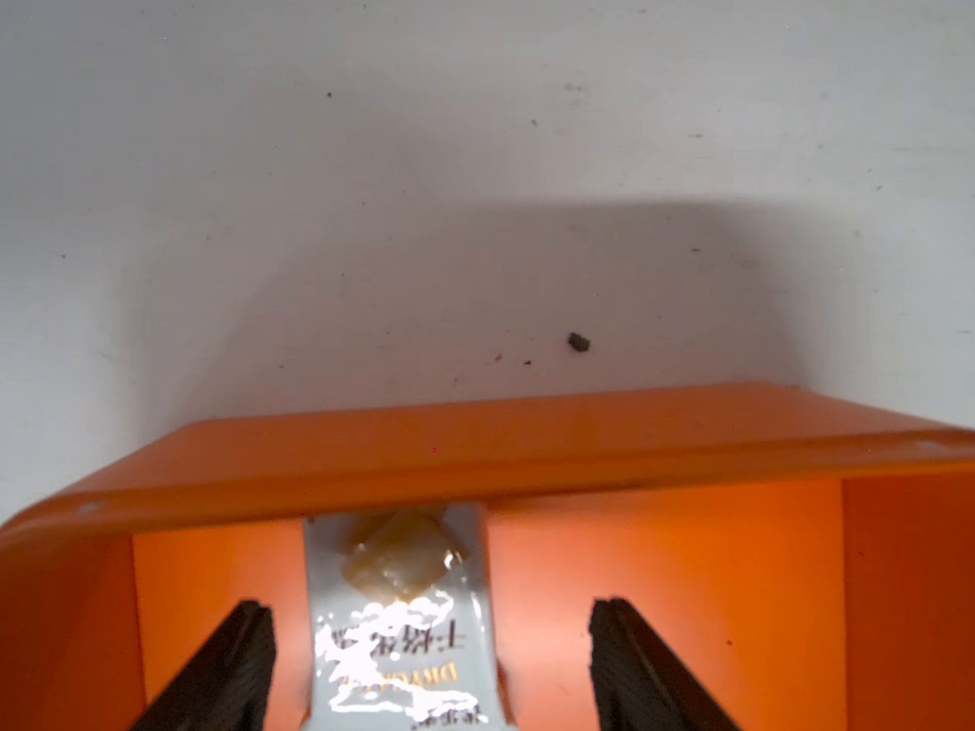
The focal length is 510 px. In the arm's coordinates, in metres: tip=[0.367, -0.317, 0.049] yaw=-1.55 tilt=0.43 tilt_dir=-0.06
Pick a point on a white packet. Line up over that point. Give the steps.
White packet: at (405, 667)
Going straight down, the gripper lands at: (432, 560)
Offset right in the image ~ -0.007 m
Offset up in the image ~ -0.026 m
Image right, in the arm's axes = (cos(yaw), sin(yaw)) = (cos(-1.55), sin(-1.55)) = (0.021, -1.000)
Image up, in the arm's axes = (-sin(yaw), cos(yaw)) = (1.000, 0.021)
Move = offset right * image right + offset up * image up = -0.007 * (0.021, -1.000) + (-0.026) * (1.000, 0.021) = (-0.026, 0.006) m
Goal = tip + move = (0.367, -0.317) + (-0.026, 0.006) = (0.341, -0.311) m
Distance to move = sqrt((-0.026)**2 + 0.006**2) = 0.027 m
Lined up already (within 0.02 m)? 0.027 >= 0.02, so no
